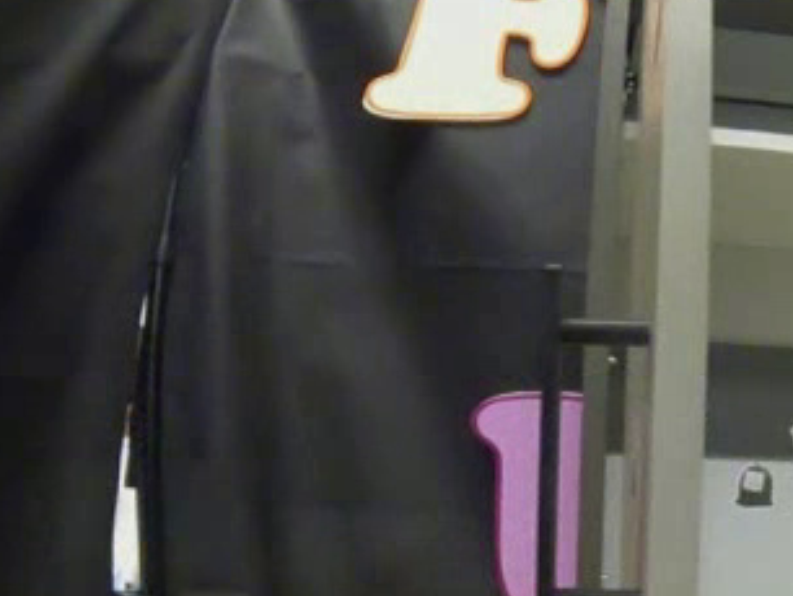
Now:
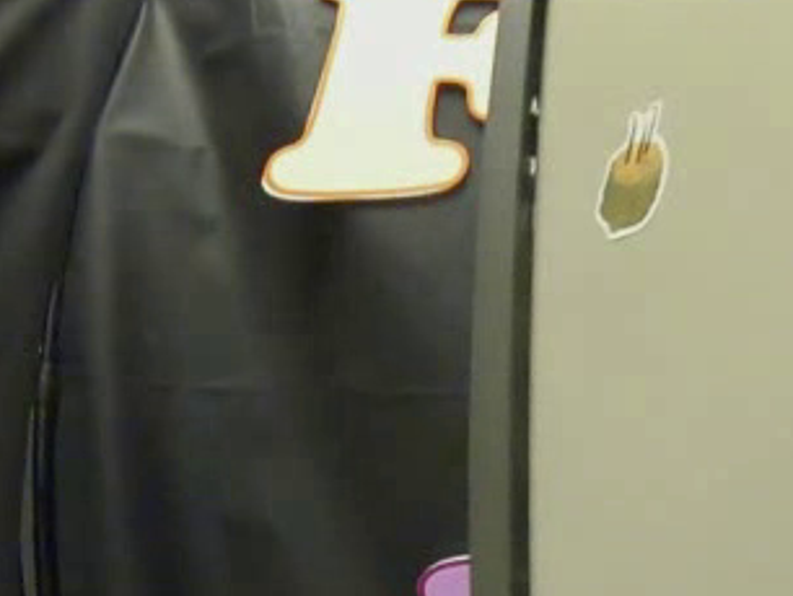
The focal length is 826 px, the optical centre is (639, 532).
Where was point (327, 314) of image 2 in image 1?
[408, 207]
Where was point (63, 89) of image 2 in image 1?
[190, 15]
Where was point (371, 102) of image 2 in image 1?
[453, 46]
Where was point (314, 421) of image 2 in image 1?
[394, 291]
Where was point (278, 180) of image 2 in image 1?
[376, 101]
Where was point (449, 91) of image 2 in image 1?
[516, 42]
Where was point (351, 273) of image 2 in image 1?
[431, 175]
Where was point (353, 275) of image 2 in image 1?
[433, 177]
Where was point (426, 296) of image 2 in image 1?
[495, 194]
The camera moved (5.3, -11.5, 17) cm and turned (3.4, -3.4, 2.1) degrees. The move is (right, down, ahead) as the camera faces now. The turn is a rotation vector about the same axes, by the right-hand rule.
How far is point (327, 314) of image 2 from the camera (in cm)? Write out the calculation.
In image 1: (408, 207)
Lens distortion: too large to triangulate
Depth ≈ 61.0 cm
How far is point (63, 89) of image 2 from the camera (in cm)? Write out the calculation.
In image 1: (190, 15)
Lens distortion: too large to triangulate
Depth ≈ 48.8 cm
